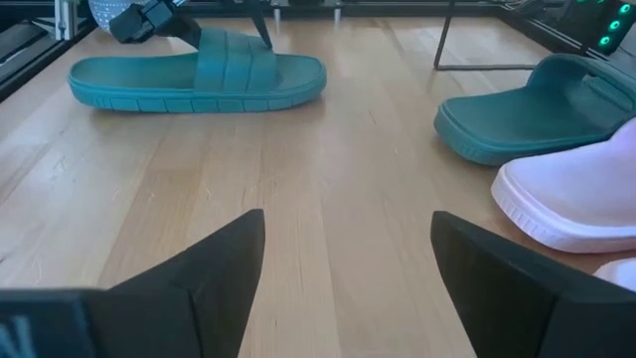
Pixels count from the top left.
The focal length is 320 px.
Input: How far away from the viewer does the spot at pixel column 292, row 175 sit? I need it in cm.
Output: 27.2
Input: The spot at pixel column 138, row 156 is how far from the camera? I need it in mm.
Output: 283
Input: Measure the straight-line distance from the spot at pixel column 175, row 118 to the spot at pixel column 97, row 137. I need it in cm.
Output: 7.1
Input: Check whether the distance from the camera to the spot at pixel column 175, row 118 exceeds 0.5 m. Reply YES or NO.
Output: NO
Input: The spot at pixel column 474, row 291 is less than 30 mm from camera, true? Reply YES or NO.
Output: NO
